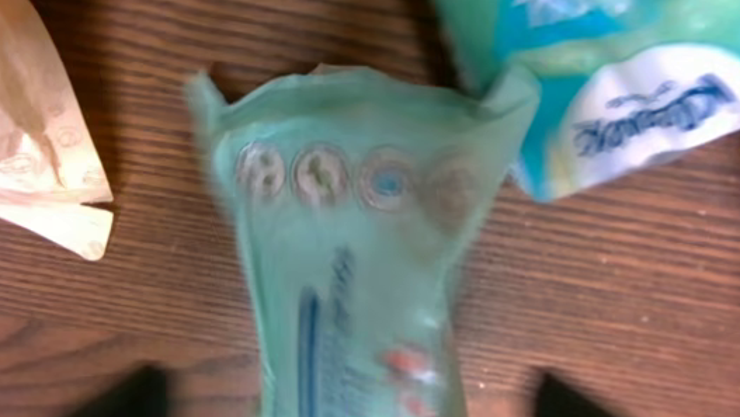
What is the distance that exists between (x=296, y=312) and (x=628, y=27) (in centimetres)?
9.4

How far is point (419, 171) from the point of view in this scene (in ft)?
0.351

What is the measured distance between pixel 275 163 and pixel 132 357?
4.31 inches

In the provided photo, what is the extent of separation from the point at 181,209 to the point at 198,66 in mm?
44

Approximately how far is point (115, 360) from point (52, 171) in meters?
0.091

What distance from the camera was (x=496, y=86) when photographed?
9.6 cm

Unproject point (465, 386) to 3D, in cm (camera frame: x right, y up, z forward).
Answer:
(3.4, -6.4, 16.2)

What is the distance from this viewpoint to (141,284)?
0.495 feet

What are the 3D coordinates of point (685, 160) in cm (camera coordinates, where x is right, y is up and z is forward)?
(8.5, 1.3, 12.7)

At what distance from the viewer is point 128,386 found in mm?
75

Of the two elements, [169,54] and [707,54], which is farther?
[169,54]

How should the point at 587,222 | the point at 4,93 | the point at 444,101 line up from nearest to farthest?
the point at 4,93 < the point at 444,101 < the point at 587,222

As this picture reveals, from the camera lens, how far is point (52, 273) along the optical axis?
151 mm

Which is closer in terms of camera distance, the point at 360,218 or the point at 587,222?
the point at 360,218

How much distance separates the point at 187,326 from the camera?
157 millimetres

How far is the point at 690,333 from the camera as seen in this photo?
5.85 inches

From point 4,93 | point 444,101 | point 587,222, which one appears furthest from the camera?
point 587,222

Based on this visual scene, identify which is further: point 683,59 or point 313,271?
point 313,271

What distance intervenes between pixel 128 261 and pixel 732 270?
189mm

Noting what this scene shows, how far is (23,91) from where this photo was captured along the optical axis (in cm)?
8.9

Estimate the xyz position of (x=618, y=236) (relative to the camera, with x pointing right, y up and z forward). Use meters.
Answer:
(0.073, -0.008, 0.137)

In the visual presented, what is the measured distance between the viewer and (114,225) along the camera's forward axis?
0.142 metres

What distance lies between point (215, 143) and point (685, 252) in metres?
0.141
